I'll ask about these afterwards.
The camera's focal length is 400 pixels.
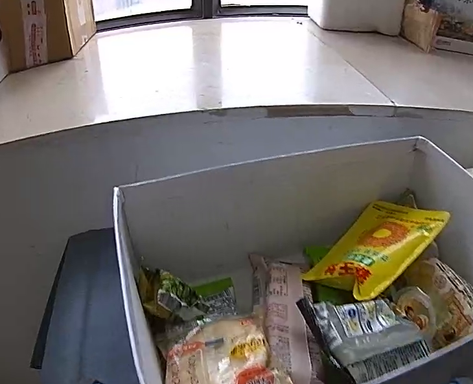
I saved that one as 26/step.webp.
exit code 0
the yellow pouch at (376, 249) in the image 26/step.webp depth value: 308 mm
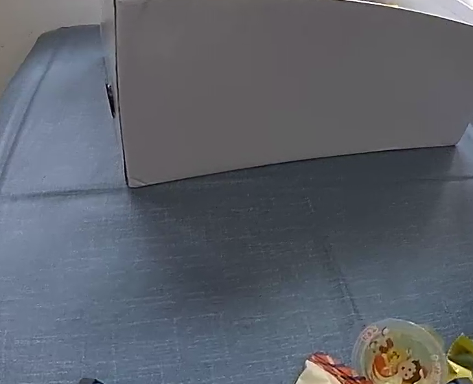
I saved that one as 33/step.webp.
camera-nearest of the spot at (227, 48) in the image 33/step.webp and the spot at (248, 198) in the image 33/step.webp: the spot at (227, 48) in the image 33/step.webp
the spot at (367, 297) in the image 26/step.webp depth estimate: 278 mm
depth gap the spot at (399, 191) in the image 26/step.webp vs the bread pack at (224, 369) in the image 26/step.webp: 154 mm
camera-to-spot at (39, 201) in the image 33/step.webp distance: 228 mm
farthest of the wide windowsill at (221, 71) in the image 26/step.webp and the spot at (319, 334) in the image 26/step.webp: the wide windowsill at (221, 71) in the image 26/step.webp
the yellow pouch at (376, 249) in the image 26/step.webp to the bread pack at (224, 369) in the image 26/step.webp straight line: 160 mm
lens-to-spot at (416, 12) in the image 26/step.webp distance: 633 mm
